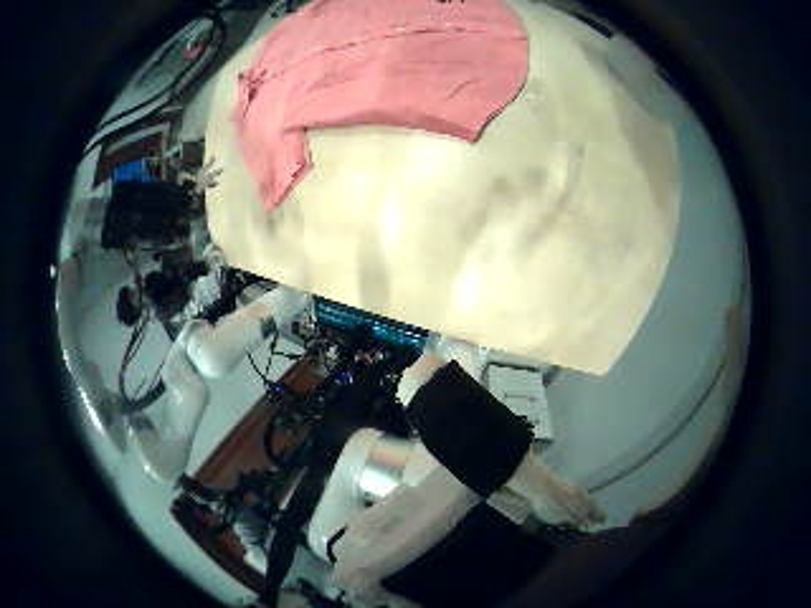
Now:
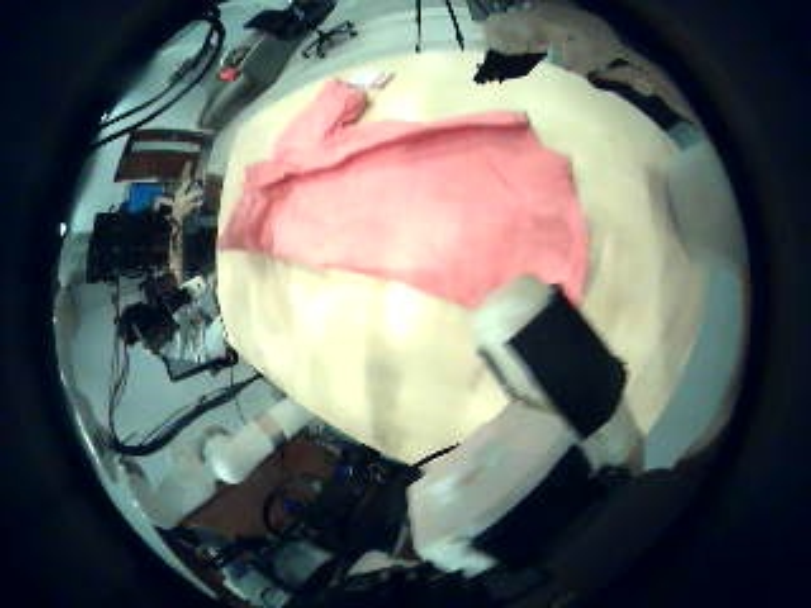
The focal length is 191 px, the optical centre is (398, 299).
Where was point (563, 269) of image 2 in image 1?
[509, 76]
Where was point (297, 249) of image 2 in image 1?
[284, 108]
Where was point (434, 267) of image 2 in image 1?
[401, 82]
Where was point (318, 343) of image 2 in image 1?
[302, 194]
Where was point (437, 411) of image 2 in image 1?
[423, 226]
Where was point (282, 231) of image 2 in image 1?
[270, 105]
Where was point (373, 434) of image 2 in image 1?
[363, 287]
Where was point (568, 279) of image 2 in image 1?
[516, 82]
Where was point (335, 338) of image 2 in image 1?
[318, 179]
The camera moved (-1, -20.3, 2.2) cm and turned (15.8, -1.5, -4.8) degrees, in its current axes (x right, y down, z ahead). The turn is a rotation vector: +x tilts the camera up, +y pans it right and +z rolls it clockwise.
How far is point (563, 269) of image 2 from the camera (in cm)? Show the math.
Same point in image 1: (509, 76)
Lens distortion: too large to triangulate
Depth by eye ≈ 16.7 cm
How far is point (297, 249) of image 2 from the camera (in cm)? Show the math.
Same point in image 1: (284, 108)
Lens distortion: too large to triangulate
Depth by eye ≈ 27.2 cm
